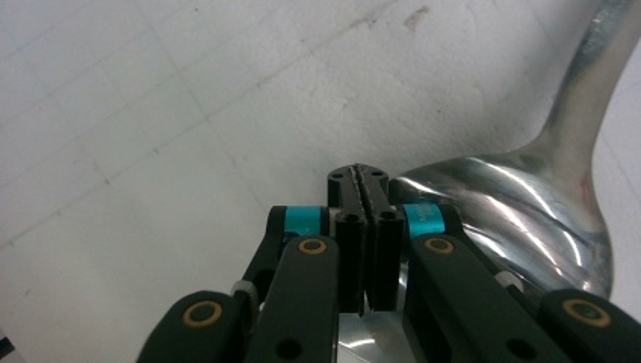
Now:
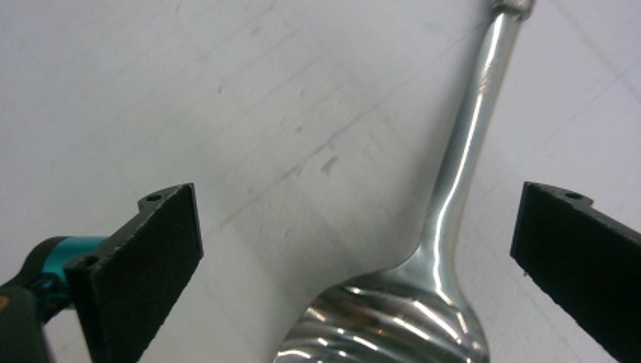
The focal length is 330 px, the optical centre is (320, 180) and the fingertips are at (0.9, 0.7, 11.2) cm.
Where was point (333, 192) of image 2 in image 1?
[416, 57]
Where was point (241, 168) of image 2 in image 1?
[294, 6]
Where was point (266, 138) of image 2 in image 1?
out of view
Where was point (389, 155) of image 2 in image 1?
[501, 13]
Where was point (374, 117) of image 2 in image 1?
out of view
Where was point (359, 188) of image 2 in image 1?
[454, 54]
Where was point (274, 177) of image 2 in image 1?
[338, 25]
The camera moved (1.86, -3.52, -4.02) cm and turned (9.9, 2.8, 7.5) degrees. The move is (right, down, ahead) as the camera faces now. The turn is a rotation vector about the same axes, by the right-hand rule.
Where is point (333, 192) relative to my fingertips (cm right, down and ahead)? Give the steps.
Match in image 1: (416, 57)
Lens distortion: small
Corrected for the turn = (416, 57) rotated by (-9.9, -2.8, -7.5) degrees = (382, 110)
Disparity in y = 110 − 192 = -82 px
Pixels from centre = 110 − 180 = -70 px
Depth = (focal length × move down − pixels from centre × move ahead) ÷ disparity = (330 × (-3.52) − (-70) × (-4.02)) ÷ (-82) = (-1161.6 − 281.4) ÷ (-82) = -1443 ÷ (-82) = 17.6 cm
Right of the camera = (x − centre x) × depth ÷ focal length = (333 − 320) × 17.6 ÷ 330 = 0.7 cm
Down from the camera = (y − centre y) × depth ÷ focal length = (192 − 180) × 17.6 ÷ 330 = 0.6 cm
Offset = (right, down, depth) − fingertips = (0.7, 0.6, 17.6) − (0.9, 0.7, 11.2) = (-0.2, -0.1, 6.4) cm
Between the fingers? no
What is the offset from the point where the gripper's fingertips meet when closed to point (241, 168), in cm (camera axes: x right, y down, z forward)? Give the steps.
Match in image 1: (294, 6)
Lens distortion: small
Corrected for the turn = (294, 6) rotated by (-9.9, -2.8, -7.5) degrees = (263, 78)
Disparity in y = 78 − 168 = -90 px
Pixels from centre = 78 − 180 = -102 px
Depth = (focal length × move down − pixels from centre × move ahead) ÷ disparity = (330 × (-3.52) − (-102) × (-4.02)) ÷ (-90) = (-1161.6 − 410.04) ÷ (-90) = -1571.64 ÷ (-90) = 17.5 cm
Right of the camera = (x − centre x) × depth ÷ focal length = (241 − 320) × 17.5 ÷ 330 = -4.2 cm
Down from the camera = (y − centre y) × depth ÷ focal length = (168 − 180) × 17.5 ÷ 330 = -0.6 cm
Offset = (right, down, depth) − fingertips = (-4.2, -0.6, 17.5) − (0.9, 0.7, 11.2) = (-5.1, -1.3, 6.3) cm
Between the fingers? no
